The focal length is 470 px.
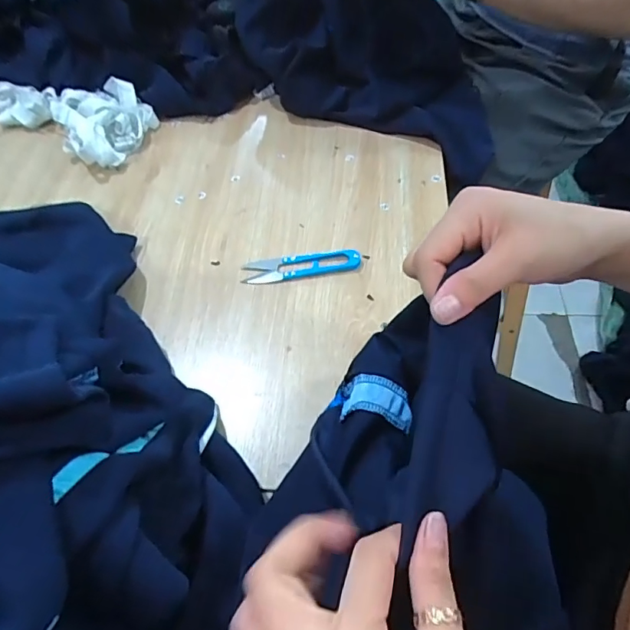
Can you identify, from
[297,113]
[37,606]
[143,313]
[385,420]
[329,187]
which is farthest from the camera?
[297,113]

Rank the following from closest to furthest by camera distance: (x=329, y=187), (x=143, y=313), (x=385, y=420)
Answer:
(x=385, y=420), (x=143, y=313), (x=329, y=187)

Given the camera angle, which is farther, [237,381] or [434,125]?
[434,125]

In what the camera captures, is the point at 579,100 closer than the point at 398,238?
No

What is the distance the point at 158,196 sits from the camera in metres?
0.557

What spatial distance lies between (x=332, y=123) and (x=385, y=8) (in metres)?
0.144

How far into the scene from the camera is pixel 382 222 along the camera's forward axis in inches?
20.13

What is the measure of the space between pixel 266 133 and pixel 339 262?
9.33 inches

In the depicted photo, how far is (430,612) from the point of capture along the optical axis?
0.621 ft

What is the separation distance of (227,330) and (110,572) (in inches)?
9.28

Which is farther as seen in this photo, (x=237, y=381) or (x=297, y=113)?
(x=297, y=113)

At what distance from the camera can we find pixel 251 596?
20.1 centimetres

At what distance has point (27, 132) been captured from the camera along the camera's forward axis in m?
0.638

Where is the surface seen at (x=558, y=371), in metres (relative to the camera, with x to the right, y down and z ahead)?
(0.650, 0.148, 1.232)

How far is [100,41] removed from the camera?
62.3cm

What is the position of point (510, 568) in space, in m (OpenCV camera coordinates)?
(0.128, 0.164, 0.310)

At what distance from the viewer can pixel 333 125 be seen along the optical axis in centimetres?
60.2

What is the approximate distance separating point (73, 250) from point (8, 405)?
309 millimetres

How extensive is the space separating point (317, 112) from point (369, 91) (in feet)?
0.238

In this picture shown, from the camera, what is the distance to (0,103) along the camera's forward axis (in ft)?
2.143

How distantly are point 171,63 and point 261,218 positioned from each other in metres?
0.279

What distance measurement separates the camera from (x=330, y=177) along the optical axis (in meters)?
0.549

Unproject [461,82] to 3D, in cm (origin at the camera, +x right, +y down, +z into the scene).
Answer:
(20.2, -32.1, 62.6)
